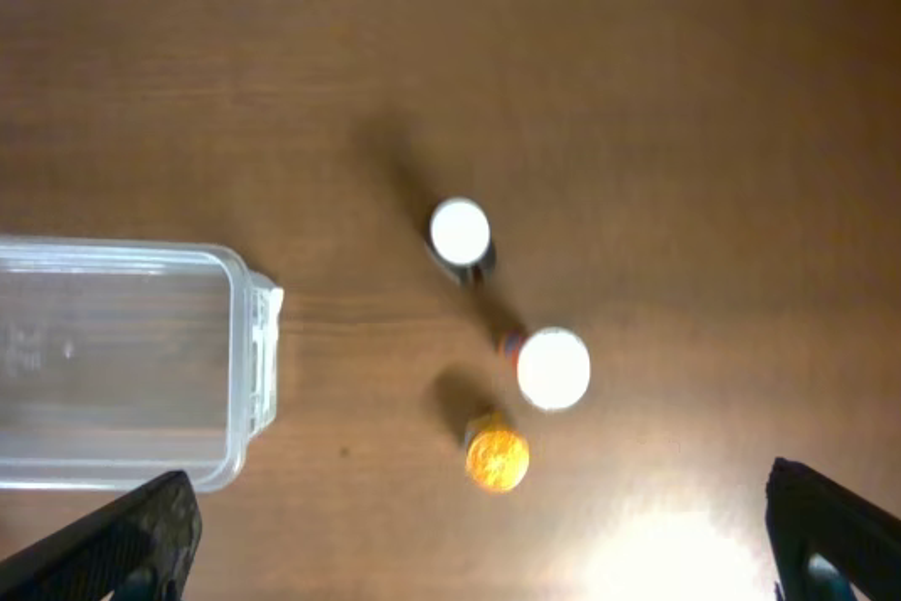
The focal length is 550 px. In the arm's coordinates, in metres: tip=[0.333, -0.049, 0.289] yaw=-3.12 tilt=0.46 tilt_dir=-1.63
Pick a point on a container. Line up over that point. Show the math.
Container: at (103, 339)
Where the gripper would land: (444, 364)
Error right in the image ≈ -0.244 m
Error up in the image ≈ 0.016 m
Image right, in the arm's axes = (cos(yaw), sin(yaw)) = (cos(-3.12), sin(-3.12)) = (-1.000, -0.022)
Image up, in the arm's axes = (-sin(yaw), cos(yaw)) = (0.022, -1.000)
Move = error right × image right + error up × image up = -0.244 × (-1.000, -0.022) + 0.016 × (0.022, -1.000) = (0.244, -0.011) m
Target = tip + move = (0.333, -0.049) + (0.244, -0.011) = (0.577, -0.060) m
Length of the move = √(0.244² + (-0.011)²) = 0.244 m
Lined up before moving (within 0.02 m)? 0.244 ≥ 0.02, so no
